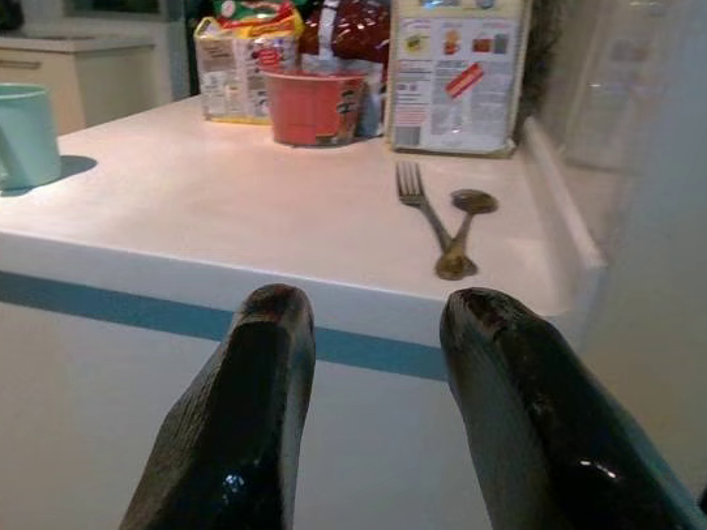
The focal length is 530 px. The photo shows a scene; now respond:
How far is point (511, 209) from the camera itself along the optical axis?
1.512 ft

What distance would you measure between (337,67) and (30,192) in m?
0.41

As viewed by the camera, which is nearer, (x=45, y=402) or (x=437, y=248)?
(x=437, y=248)

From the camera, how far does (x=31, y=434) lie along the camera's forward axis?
1.673 ft

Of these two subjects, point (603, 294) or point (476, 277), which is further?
point (476, 277)

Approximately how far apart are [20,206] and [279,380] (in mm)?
446

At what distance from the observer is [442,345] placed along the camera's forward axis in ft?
0.36

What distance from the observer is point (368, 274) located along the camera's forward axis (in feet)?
1.12

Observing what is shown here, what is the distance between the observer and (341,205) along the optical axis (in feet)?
1.49

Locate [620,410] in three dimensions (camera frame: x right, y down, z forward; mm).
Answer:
(33, 18, 65)

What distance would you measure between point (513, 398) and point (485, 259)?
0.31 m

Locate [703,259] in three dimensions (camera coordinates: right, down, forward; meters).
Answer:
(0.175, -0.003, 0.268)

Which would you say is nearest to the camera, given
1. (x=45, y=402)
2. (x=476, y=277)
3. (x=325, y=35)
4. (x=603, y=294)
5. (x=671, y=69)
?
(x=671, y=69)

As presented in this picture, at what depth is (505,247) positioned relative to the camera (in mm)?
387

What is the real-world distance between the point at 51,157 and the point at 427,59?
1.296ft

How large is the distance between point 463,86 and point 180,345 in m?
0.41

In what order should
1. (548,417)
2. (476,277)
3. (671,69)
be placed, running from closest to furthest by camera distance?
(548,417) → (671,69) → (476,277)

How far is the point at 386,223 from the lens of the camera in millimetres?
422

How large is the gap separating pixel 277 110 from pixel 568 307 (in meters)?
0.44

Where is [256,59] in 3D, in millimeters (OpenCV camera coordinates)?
(-132, -278, 708)

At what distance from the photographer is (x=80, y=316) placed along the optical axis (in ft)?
1.37

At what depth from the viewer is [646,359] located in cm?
30.1

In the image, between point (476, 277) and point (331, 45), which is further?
point (331, 45)
